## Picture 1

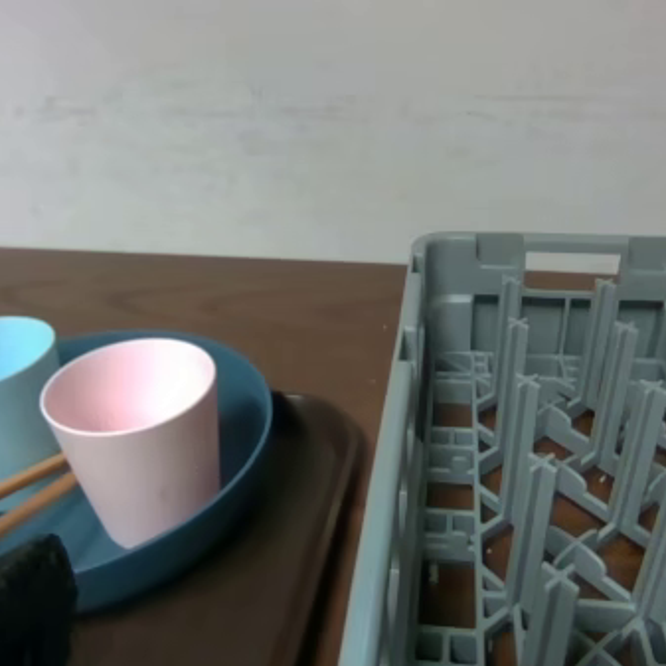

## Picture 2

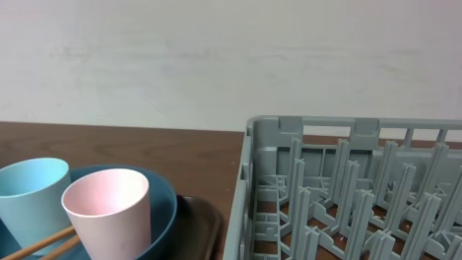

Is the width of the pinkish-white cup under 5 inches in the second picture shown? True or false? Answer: true
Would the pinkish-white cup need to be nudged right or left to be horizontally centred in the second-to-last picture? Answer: right
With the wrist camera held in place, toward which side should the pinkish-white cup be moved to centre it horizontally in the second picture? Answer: right
